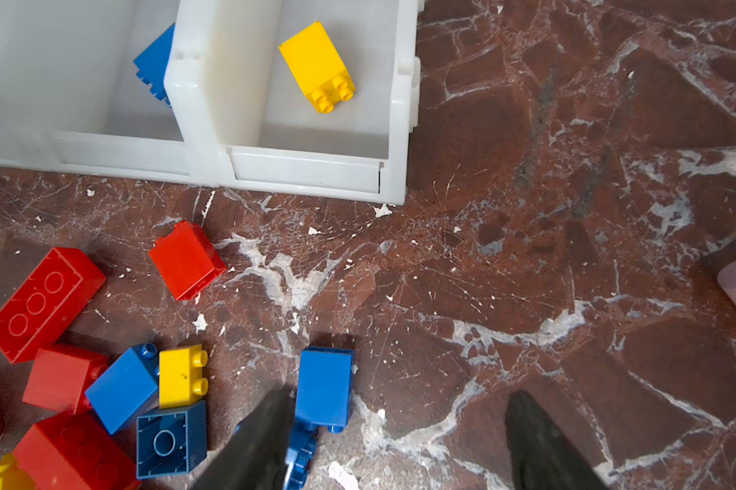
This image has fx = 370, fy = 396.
Prompt: If a robot that mixes up left and right were told to grab the one on the left in this view, which of the blue lego at pixel [125, 392] or the yellow lego at pixel [310, 54] would it grab?
Response: The yellow lego

Prompt: If the yellow lego at pixel [310, 54] is dragged toward the blue lego at pixel [125, 392], which side of the yellow lego at pixel [310, 54] trails, left or right?
Response: Right

